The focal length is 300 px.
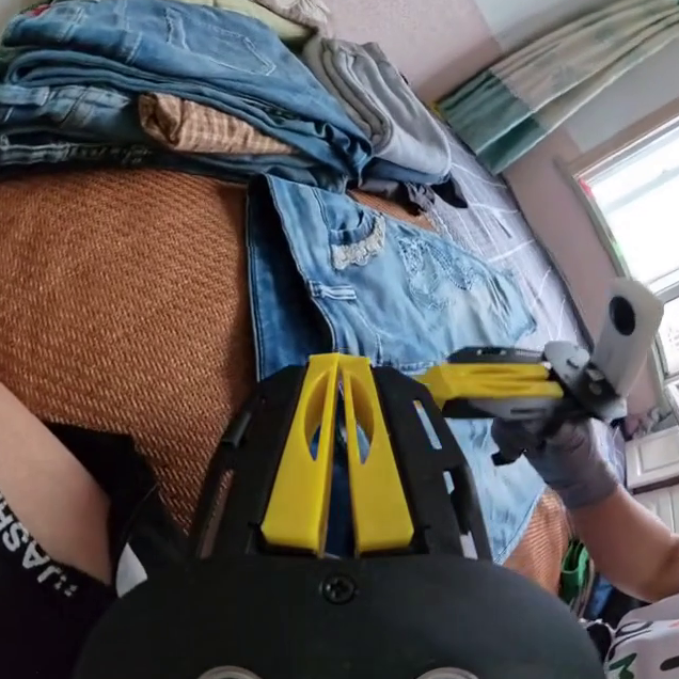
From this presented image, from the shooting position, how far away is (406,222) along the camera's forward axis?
2.341 feet

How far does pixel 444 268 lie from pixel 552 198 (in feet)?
8.411

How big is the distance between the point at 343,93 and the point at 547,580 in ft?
4.919

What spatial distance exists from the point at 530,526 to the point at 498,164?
283.2 centimetres

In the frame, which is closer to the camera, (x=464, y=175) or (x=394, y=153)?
(x=394, y=153)

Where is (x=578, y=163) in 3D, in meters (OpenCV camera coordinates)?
(2.191, -1.676, 1.986)

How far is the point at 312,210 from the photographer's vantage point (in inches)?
17.72

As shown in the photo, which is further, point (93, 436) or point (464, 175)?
point (464, 175)

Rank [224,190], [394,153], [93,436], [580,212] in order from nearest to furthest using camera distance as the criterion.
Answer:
[93,436], [224,190], [394,153], [580,212]

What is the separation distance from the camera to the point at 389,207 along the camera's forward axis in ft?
2.379

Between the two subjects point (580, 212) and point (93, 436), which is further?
point (580, 212)

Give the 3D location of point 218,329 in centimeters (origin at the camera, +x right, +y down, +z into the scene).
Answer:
(-13.9, -1.3, 33.1)

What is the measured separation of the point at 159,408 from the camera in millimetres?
266

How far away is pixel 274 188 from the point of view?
414 millimetres

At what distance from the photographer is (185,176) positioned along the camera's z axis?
37.2 cm

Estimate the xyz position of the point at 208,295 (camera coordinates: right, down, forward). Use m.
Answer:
(-0.155, -0.054, 0.338)

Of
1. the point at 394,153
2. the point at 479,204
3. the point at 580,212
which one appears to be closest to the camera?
the point at 394,153

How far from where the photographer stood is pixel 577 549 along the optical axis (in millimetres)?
764

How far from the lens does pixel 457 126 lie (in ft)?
7.330

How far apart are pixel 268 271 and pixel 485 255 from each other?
101.2 cm

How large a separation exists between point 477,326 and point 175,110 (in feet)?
2.587

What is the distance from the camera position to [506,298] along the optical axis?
104.4 cm

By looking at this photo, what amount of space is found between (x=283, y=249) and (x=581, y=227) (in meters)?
3.039
